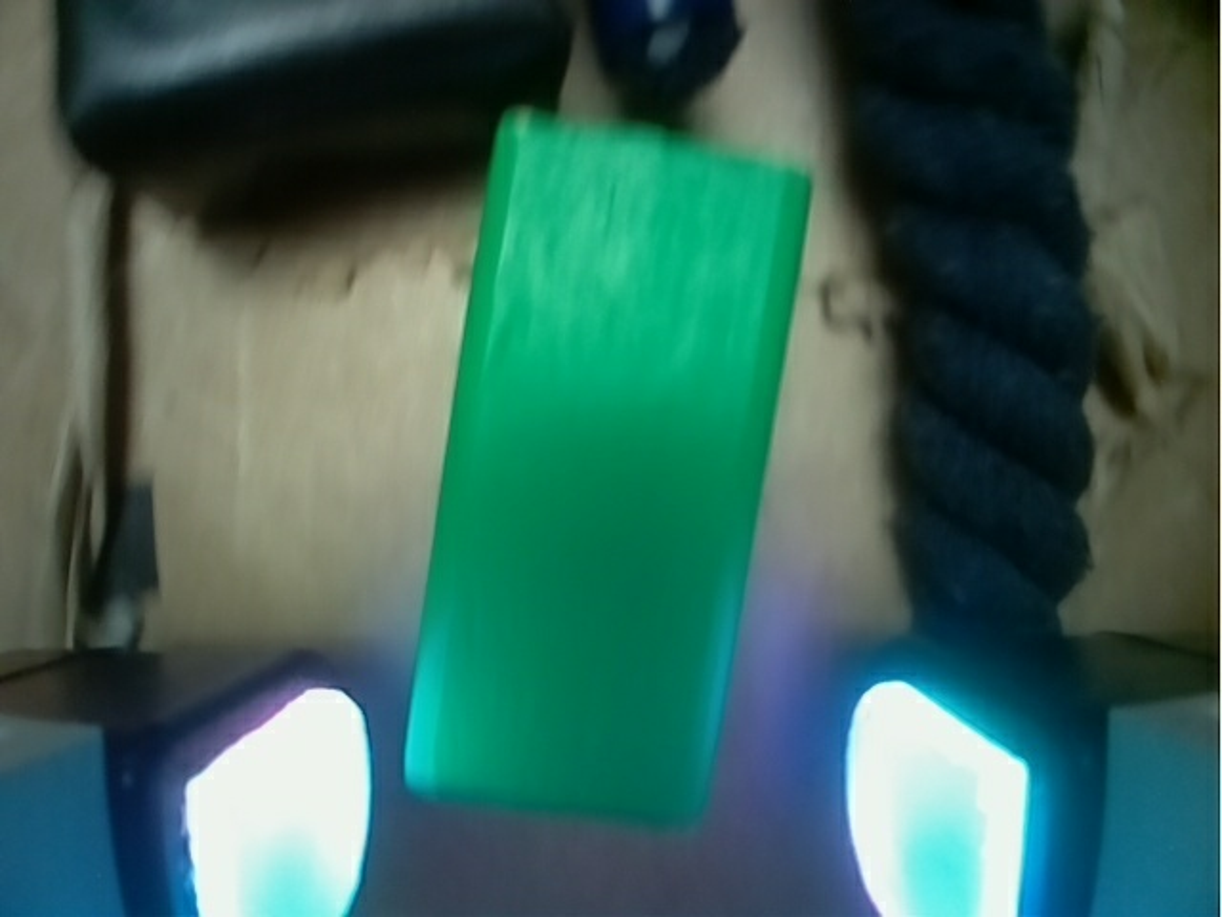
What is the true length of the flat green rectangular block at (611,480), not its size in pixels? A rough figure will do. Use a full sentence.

Based on the photo, the length of the flat green rectangular block at (611,480) is estimated at 0.06 meters.

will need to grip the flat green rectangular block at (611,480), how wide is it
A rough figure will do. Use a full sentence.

Width-wise, the flat green rectangular block at (611,480) comes in at 0.03 meters.

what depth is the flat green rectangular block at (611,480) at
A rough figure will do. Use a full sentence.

In camera coordinates, the flat green rectangular block at (611,480) has a depth of 0.05 meters.

